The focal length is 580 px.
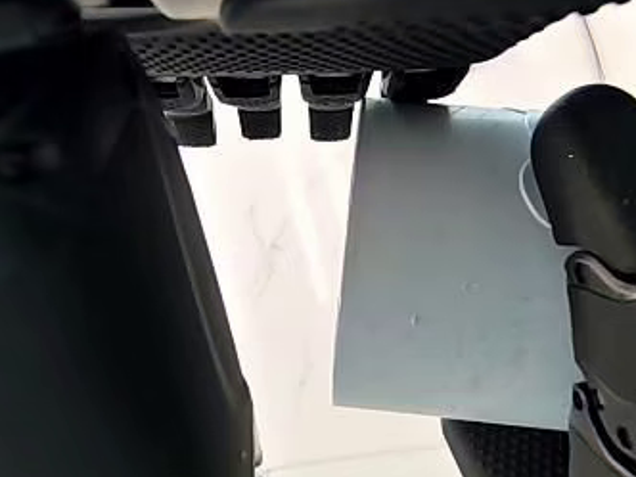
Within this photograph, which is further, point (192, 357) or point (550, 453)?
point (550, 453)

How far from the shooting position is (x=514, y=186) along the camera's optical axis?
0.371ft

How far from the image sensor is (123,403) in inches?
2.06

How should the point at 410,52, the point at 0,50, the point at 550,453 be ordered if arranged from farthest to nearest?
the point at 550,453, the point at 410,52, the point at 0,50

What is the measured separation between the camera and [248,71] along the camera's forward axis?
0.090 m

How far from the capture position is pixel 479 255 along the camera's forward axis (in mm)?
112

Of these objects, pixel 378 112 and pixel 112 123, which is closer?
pixel 112 123

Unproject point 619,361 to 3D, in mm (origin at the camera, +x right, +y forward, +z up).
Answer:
(50, 98, -20)

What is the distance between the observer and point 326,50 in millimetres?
80

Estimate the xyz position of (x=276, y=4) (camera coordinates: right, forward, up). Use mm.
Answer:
(-4, 54, 22)

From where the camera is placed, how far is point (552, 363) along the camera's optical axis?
11.2 centimetres

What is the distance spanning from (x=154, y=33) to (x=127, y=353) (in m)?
0.039

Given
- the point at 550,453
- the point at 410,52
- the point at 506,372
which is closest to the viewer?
the point at 410,52

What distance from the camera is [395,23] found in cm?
6.8

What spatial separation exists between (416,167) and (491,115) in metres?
0.019

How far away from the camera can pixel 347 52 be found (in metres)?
0.079

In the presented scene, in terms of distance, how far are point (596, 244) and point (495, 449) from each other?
0.275ft

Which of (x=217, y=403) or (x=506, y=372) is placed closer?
(x=217, y=403)

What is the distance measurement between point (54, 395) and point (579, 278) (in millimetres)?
89

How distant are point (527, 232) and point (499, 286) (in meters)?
0.012

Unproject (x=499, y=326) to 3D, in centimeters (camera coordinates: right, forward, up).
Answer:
(3.4, 11.1, -1.7)

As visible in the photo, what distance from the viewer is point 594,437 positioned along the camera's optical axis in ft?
0.346

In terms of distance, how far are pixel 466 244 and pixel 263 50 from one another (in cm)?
5.6
